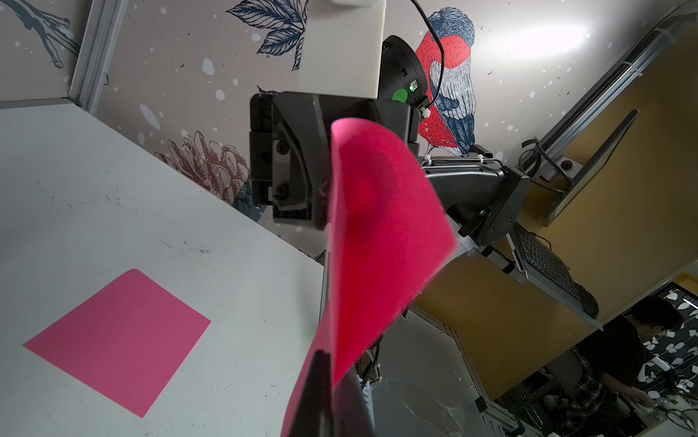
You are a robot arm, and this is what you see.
<question>Distance of the surface at (142, 74) from camera < 30 centimetres? Yes or no?</question>
<answer>no</answer>
<question>Distance of the surface at (27, 9) from camera < 30 centimetres? Yes or no?</question>
<answer>no</answer>
<question>Distance of the surface at (81, 346) from camera < 60 centimetres? Yes or no?</question>
<answer>yes</answer>
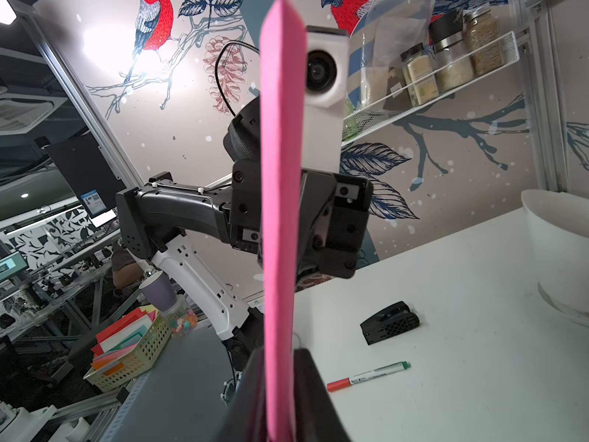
<question>Distance of the surface at (362, 108) from camera < 100 centimetres? Yes or no?</question>
<answer>yes</answer>
<question>Distance of the surface at (544, 259) from camera < 20 centimetres? Yes or no?</question>
<answer>no</answer>
<question>Distance of the surface at (389, 154) from camera < 50 centimetres? Yes or no?</question>
<answer>no</answer>
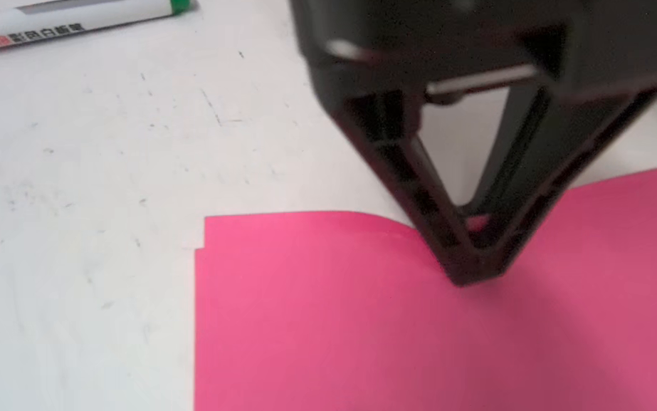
<question>Distance of the surface at (228, 95) from camera < 30 centimetres? Yes or no?</question>
<answer>yes</answer>
<question>Distance of the surface at (474, 237) from camera < 8 centimetres? Yes or no?</question>
<answer>no</answer>
<question>Distance of the surface at (300, 374) from camera < 20 centimetres? Yes or no?</question>
<answer>yes</answer>
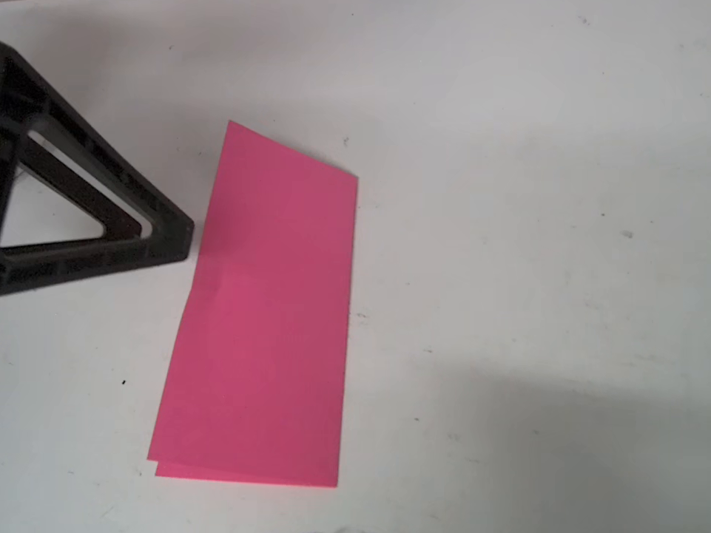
<question>Distance of the surface at (45, 113) from camera < 8 centimetres? Yes or no?</question>
<answer>no</answer>
<question>Distance of the surface at (323, 94) from camera < 20 centimetres? Yes or no?</question>
<answer>no</answer>
<question>Distance of the surface at (236, 290) from camera < 9 centimetres? Yes or no?</question>
<answer>no</answer>
